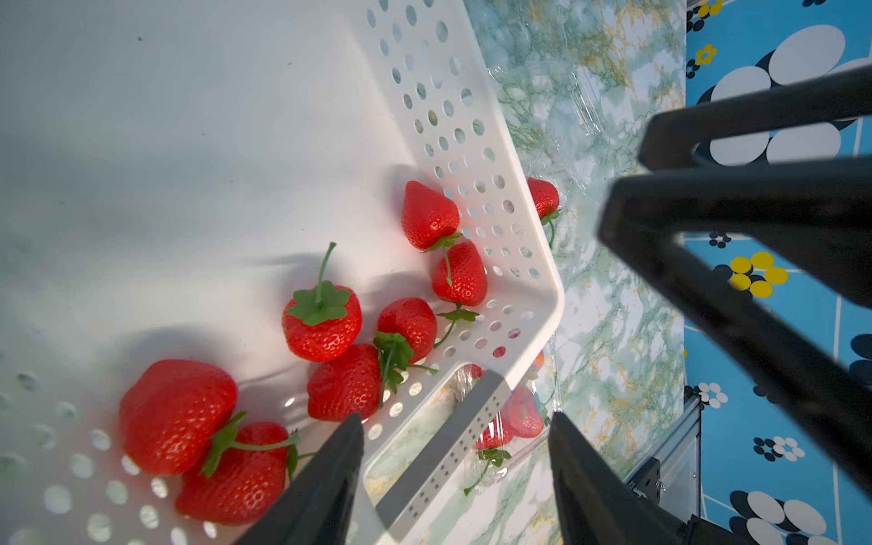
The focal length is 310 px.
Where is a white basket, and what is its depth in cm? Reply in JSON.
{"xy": [210, 141], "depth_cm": 15.2}
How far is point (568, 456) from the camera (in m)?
0.081
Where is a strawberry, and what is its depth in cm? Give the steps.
Pixel: (177, 405)
Endpoints: (136, 382), (209, 440)
Size in pixels = sqrt((209 - 136)^2 + (440 - 382)^2) = 93 px
True size: about 4.0 cm
Depth = focal length * true size / size in pixels = 310 * 4.0 / 93 = 13.3 cm
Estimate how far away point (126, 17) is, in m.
0.133
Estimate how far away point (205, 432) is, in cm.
13.2
